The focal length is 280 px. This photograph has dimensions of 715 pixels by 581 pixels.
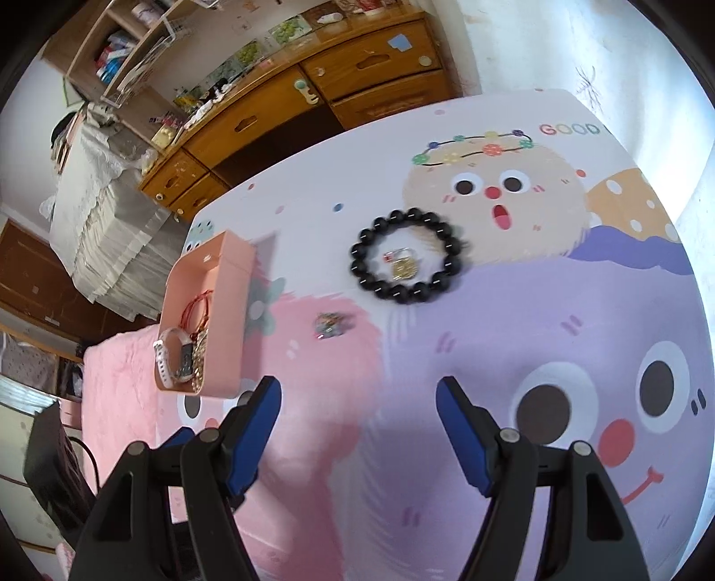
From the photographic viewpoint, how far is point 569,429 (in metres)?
0.125

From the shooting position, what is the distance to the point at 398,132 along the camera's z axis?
0.907 ft

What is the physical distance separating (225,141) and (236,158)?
0.135 metres

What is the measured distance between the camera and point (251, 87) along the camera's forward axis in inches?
20.50

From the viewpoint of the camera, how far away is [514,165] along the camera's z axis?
0.200 meters

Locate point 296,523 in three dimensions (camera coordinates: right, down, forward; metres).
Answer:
(-0.054, 0.187, 0.179)

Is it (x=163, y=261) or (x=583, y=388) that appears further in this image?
(x=163, y=261)

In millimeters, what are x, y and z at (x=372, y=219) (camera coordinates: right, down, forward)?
(12, -82, 246)

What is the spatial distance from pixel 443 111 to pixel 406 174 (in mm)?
121

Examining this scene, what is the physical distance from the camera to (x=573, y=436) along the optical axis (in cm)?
12.1

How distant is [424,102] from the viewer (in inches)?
23.36

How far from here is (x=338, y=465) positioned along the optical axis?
0.184m

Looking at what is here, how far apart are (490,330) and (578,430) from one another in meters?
0.096

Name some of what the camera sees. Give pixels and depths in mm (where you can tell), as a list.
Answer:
- white watch (168, 358)
- black bead bracelet (405, 255)
- pink box (233, 286): 267 mm
- small colourful trinket (329, 326): 227 mm
- cartoon-print cloth (492, 335): 169 mm

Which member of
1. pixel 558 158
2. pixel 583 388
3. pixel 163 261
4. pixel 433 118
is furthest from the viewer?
pixel 163 261

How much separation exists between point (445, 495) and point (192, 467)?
0.525 ft

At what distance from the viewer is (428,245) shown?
0.696ft

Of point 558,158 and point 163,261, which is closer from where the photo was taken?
point 558,158
